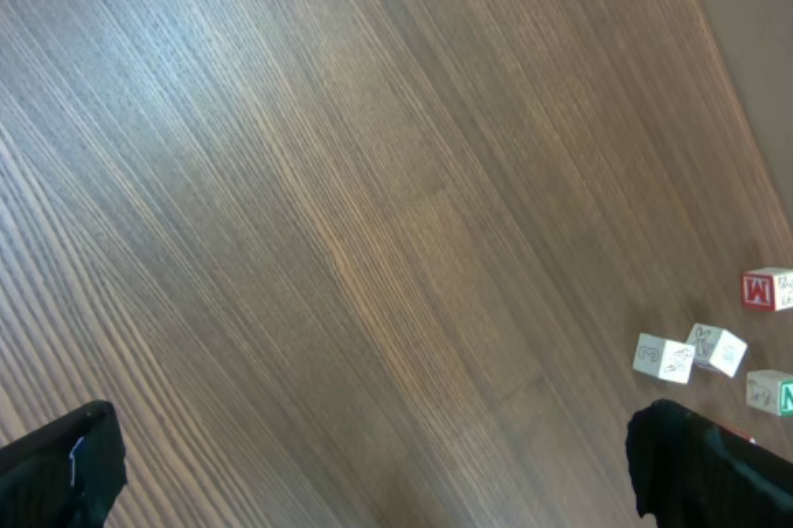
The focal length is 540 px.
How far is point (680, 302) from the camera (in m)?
0.450
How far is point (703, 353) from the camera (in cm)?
42.9
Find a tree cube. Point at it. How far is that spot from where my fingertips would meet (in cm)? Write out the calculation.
Where the fingertips would meet: at (381, 430), depth ≈ 9.5 cm
Tree cube: at (770, 286), depth ≈ 44.3 cm
Ahead = object depth - fingertip depth = 44.3 - 9.5 = 34.8 cm
Right of the fingertips ≈ 32.2 cm
Down from the fingertips ≈ 0.4 cm
Distance = √(ahead² + right² + down²) = √(34.8² + 32.2² + 0.4²) = 47.4 cm
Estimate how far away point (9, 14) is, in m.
0.304
